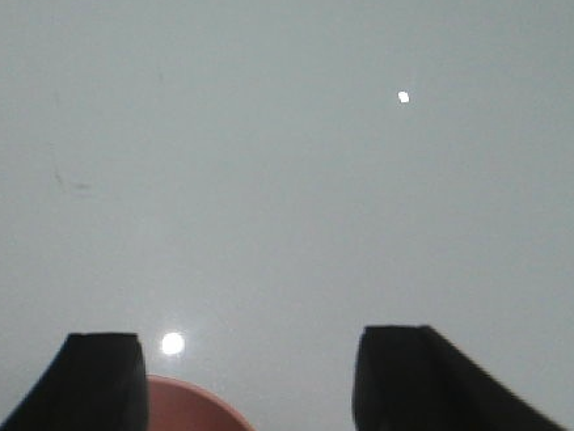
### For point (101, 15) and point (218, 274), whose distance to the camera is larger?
point (101, 15)

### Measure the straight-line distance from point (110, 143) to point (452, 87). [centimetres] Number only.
28.7

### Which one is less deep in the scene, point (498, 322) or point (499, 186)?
point (498, 322)

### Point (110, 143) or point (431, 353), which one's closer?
point (431, 353)

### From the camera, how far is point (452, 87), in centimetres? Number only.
55.3

